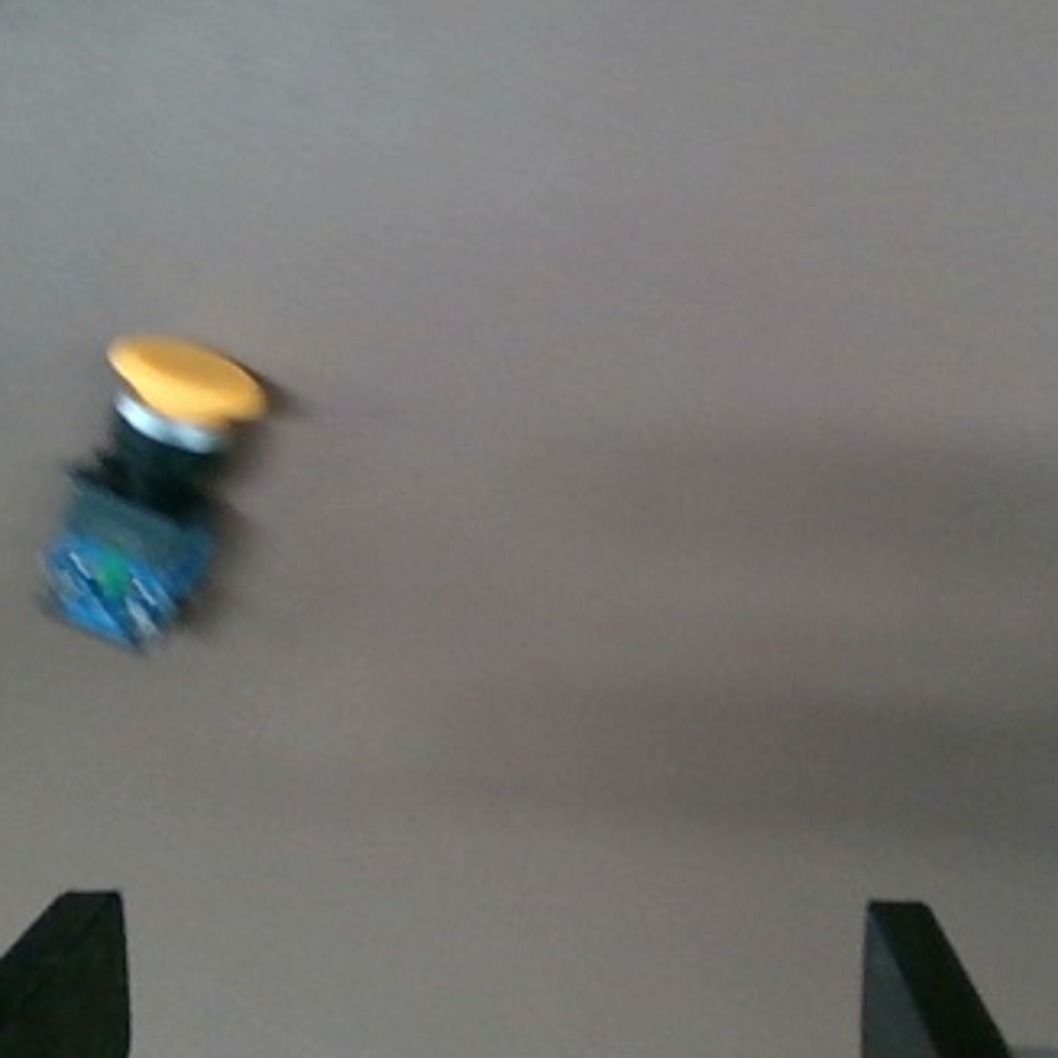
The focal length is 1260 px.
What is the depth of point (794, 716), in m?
0.364
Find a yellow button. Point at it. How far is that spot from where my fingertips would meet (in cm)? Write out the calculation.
Where the fingertips would meet: at (508, 926), depth ≈ 16.4 cm
Yellow button: at (198, 386), depth ≈ 32.9 cm
Ahead = object depth - fingertip depth = 32.9 - 16.4 = 16.5 cm
Right of the fingertips ≈ -9.2 cm
Down from the fingertips ≈ -8.2 cm
Distance = sqrt(ahead^2 + right^2 + down^2) = sqrt(16.5^2 + (-9.2)^2 + (-8.2)^2) = 20.6 cm
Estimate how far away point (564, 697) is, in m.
0.367
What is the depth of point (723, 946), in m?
0.380
